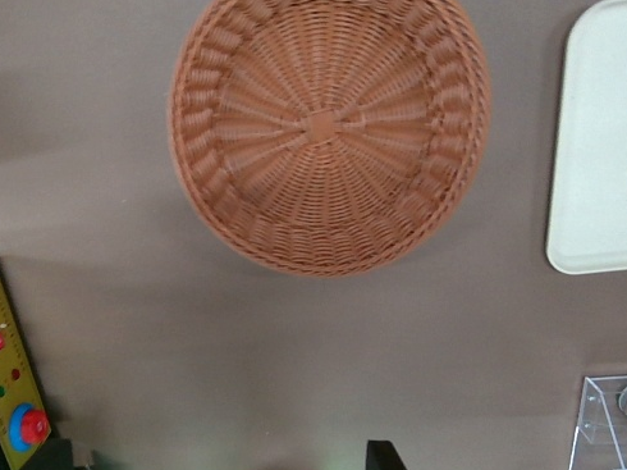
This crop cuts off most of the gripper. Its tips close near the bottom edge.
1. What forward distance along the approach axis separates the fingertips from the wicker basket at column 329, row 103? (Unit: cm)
35.9 centimetres
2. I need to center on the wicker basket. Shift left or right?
Right
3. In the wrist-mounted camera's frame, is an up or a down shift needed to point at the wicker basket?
Up
